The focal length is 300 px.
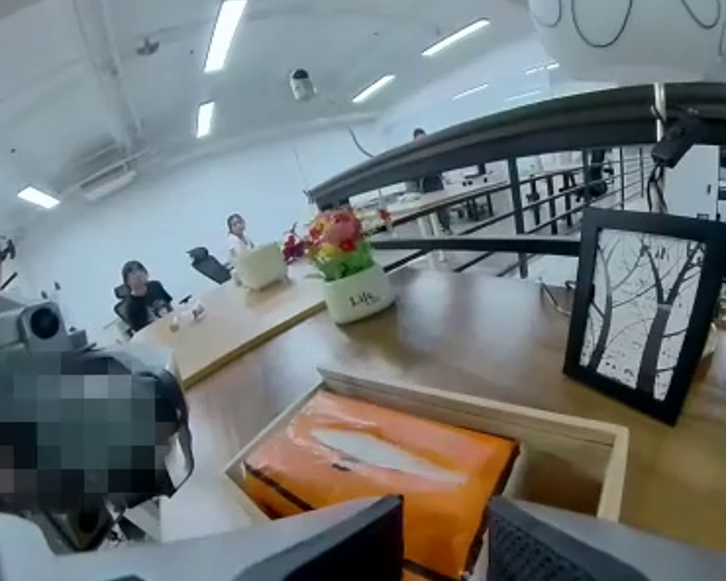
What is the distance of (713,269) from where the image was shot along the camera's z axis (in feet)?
0.35

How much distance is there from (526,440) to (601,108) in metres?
0.43

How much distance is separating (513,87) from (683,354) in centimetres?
513.7

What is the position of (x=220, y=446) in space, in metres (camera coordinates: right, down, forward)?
(-0.185, 0.180, 0.333)

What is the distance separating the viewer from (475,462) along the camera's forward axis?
0.376ft

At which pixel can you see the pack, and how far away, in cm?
(391, 452), 13.6 cm

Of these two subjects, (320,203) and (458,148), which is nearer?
(458,148)

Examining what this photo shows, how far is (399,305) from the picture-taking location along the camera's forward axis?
0.54 m

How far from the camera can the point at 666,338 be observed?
0.456ft

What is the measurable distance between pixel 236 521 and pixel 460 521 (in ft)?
0.76

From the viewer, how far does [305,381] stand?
402 mm

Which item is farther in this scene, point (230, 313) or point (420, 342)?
point (230, 313)

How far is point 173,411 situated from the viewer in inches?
3.83

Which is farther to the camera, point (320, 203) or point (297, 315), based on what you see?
point (320, 203)

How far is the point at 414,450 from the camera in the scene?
0.13m

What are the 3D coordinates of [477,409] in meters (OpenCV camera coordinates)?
(0.060, 0.063, 0.142)

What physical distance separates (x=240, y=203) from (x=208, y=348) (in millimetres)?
5001

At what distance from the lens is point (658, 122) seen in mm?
188
